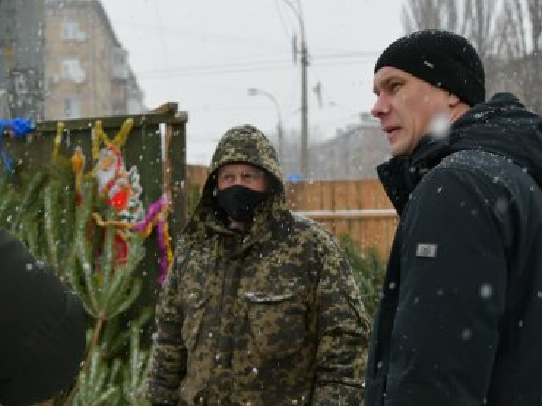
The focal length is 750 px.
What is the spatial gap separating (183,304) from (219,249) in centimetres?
30

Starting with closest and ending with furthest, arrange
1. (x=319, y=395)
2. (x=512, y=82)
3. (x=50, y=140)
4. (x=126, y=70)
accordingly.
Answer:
(x=319, y=395)
(x=50, y=140)
(x=512, y=82)
(x=126, y=70)

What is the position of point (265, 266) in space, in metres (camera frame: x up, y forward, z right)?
(-0.27, 3.22, -0.03)

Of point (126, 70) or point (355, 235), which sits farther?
point (126, 70)

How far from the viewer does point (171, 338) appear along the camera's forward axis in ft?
11.3

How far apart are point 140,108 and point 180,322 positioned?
6963 cm

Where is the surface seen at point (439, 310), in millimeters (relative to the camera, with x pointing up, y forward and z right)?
(-245, 1719, 382)

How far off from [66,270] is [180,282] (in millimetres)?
880

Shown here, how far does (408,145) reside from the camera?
2.15 metres

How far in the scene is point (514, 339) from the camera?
1835mm

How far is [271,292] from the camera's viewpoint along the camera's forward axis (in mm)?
3162

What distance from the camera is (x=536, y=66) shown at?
664 inches

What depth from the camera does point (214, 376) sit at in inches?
124

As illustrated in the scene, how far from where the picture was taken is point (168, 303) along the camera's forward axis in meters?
3.46

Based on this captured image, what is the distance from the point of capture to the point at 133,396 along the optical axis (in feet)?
12.7

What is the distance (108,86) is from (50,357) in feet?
210

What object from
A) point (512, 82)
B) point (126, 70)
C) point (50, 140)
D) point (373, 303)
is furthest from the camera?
point (126, 70)

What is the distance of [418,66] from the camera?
218cm

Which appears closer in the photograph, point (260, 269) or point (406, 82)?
point (406, 82)

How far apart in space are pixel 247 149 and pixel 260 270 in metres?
0.60

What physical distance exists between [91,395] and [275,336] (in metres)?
1.18

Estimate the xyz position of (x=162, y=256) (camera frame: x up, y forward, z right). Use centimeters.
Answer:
(-30, 425, -62)
